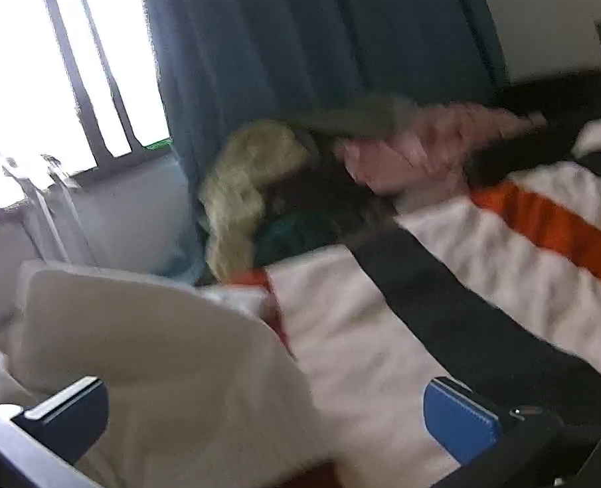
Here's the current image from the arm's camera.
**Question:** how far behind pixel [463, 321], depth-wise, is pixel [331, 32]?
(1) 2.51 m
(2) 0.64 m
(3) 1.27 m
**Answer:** (3) 1.27 m

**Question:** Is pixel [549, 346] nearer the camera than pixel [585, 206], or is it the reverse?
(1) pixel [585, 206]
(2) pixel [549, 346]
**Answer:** (2) pixel [549, 346]

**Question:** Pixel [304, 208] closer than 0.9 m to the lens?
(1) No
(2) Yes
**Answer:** (1) No

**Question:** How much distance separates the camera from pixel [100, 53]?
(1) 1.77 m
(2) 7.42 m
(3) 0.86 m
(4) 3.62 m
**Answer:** (1) 1.77 m

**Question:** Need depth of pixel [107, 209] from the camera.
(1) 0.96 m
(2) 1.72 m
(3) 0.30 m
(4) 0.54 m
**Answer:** (2) 1.72 m

